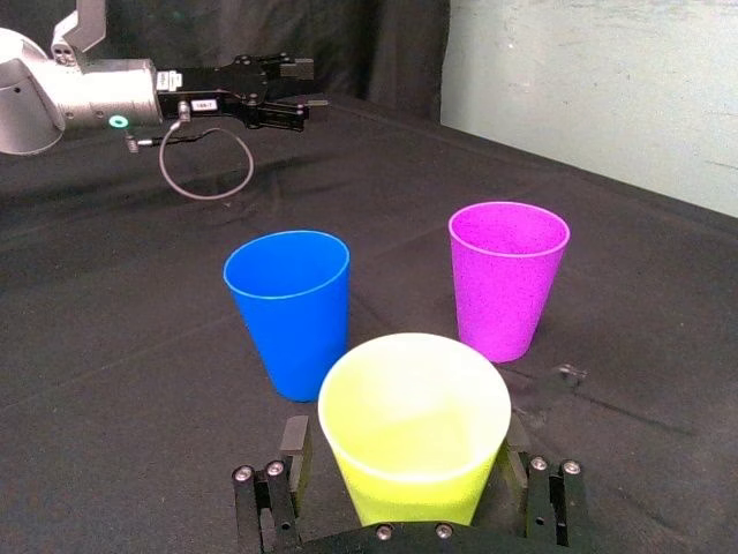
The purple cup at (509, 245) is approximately 5.2 cm in width.
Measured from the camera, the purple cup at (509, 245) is 28.6 cm away.
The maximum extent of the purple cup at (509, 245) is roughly 9.5 cm.
